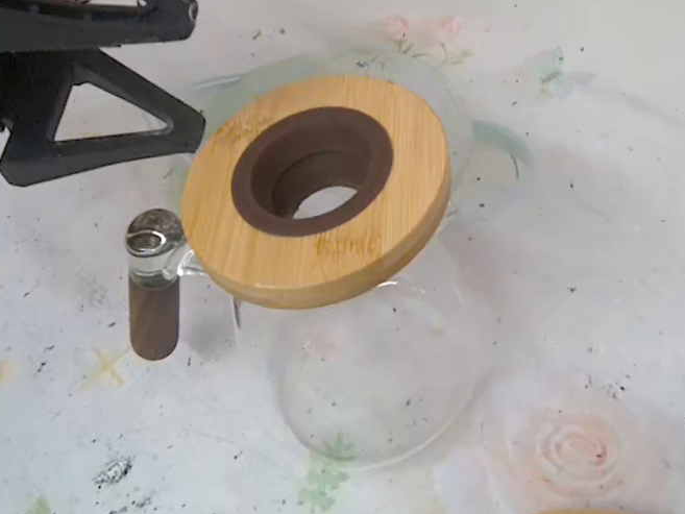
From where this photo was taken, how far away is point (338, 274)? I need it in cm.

Depth: 22.5 cm.

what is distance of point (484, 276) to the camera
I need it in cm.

Roughly 35.9 cm from the viewpoint.

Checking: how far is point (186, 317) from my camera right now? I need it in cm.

Its depth is about 39.3 cm.

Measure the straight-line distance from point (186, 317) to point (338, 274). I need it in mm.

Close to 189 mm.

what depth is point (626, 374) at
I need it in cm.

About 30.8 cm from the camera.

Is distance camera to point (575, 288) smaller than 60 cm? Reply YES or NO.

YES

